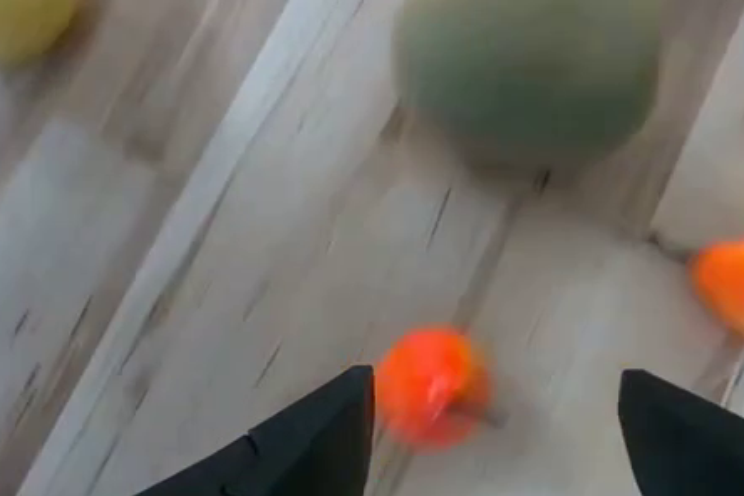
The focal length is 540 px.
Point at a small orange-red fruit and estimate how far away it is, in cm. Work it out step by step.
Pixel: (431, 386)
Edges: (420, 328), (441, 447)
Size in the image = sqrt((441 - 420)^2 + (447 - 328)^2) = 121 px
Real size: about 3.2 cm
Depth = focal length * real size / size in the image = 540 * 3.2 / 121 = 14.3 cm
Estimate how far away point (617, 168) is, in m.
0.172
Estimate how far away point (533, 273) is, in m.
0.167
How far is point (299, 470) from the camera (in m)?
0.067
